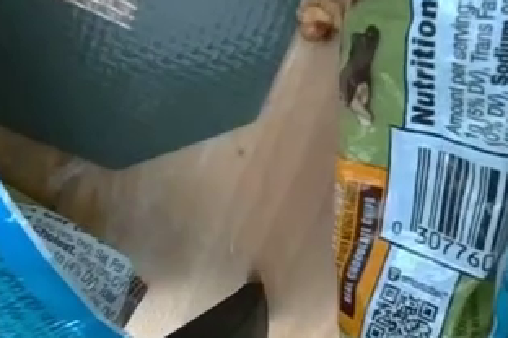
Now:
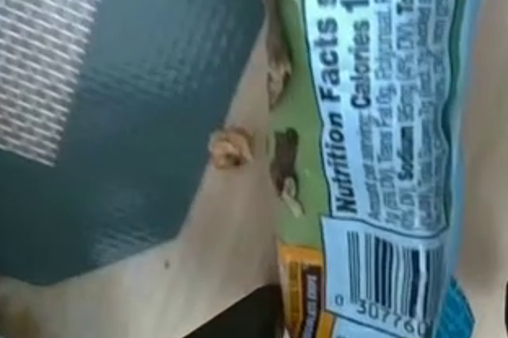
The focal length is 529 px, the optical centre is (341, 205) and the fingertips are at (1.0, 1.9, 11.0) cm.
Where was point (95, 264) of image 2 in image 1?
[167, 147]
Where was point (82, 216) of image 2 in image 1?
[157, 93]
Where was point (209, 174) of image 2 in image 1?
[295, 45]
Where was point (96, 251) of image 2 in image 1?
[170, 132]
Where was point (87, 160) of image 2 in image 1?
[166, 24]
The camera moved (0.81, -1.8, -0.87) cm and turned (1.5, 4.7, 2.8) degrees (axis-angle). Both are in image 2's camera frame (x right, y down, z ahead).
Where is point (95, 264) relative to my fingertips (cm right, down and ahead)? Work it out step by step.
Same point in image 1: (167, 147)
Lens distortion: small
Without the rotation = (167, 147) rotated by (-1.5, -4.7, -2.8) degrees = (116, 169)
Shift in y = 169 − 264 = -95 px
Pixels from centre = 169 − 205 = -36 px
Depth = (focal length × move down − pixels from centre × move ahead) ÷ shift = (529 × (-1.8) − (-36) × (-0.87)) ÷ (-95) = (-952.2 − 31.32) ÷ (-95) = -983.52 ÷ (-95) = 10.4 cm
Right of the camera = (x − centre x) × depth ÷ focal length = (95 − 341) × 10.4 ÷ 529 = -4.8 cm
Down from the camera = (y − centre y) × depth ÷ focal length = (264 − 205) × 10.4 ÷ 529 = 1.2 cm
From the fingertips = (right, down, depth) − fingertips = (-4.8, 1.2, 10.4) − (1.0, 1.9, 11.0) = (-5.8, -0.7, -0.6) cm
Is that point where the fingertips would close? no
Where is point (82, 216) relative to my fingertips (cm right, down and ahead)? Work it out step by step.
Same point in image 1: (157, 93)
Lens distortion: small
Without the rotation = (157, 93) rotated by (-1.5, -4.7, -2.8) degrees = (103, 114)
Shift in y = 114 − 216 = -102 px
Pixels from centre = 114 − 205 = -91 px
Depth = (focal length × move down − pixels from centre × move ahead) ÷ shift = (529 × (-1.8) − (-91) × (-0.87)) ÷ (-102) = (-952.2 − 79.17) ÷ (-102) = -1031.37 ÷ (-102) = 10.1 cm
Right of the camera = (x − centre x) × depth ÷ focal length = (82 − 341) × 10.1 ÷ 529 = -4.9 cm
Down from the camera = (y − centre y) × depth ÷ focal length = (216 − 205) × 10.1 ÷ 529 = 0.2 cm
From the fingertips = (right, down, depth) − fingertips = (-4.9, 0.2, 10.1) − (1.0, 1.9, 11.0) = (-5.9, -1.7, -0.9) cm
Is that point where the fingertips would close? no
